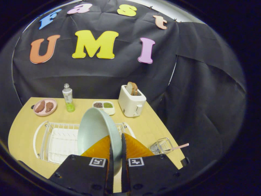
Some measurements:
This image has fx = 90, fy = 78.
As the crow flies, the small tray located at (x=104, y=106) to the white dish rack located at (x=50, y=136) is 45 centimetres.
The range from the camera to the small tray located at (x=104, y=106) is 63 centimetres.
The estimated depth of the white dish rack located at (x=50, y=136) from the camera is 26 centimetres.
